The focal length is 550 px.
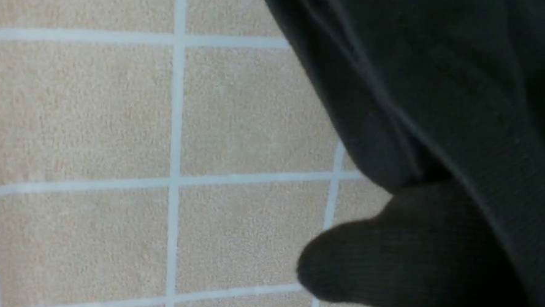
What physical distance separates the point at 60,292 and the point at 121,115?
2.17 inches

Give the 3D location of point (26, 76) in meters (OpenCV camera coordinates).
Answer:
(-0.058, -0.018, 0.128)

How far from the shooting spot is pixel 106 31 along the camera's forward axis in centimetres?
13.0

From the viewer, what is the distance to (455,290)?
0.09 meters

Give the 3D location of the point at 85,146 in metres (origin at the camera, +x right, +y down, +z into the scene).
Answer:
(-0.048, -0.002, 0.140)

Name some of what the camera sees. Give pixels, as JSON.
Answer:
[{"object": "shirt", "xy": [454, 68]}]

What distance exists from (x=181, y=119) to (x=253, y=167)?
0.03 meters

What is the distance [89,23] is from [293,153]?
6.6 cm

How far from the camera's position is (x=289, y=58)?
14.7cm

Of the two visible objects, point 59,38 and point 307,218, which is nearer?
point 59,38

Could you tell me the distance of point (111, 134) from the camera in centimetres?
14.1

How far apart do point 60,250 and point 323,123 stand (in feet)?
0.27

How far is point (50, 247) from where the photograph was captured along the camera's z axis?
14.8 centimetres

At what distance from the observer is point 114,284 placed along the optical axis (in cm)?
15.9

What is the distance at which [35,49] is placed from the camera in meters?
0.13

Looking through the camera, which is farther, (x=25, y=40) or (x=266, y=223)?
(x=266, y=223)

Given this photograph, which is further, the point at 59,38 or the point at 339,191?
the point at 339,191

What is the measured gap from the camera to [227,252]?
0.17 m
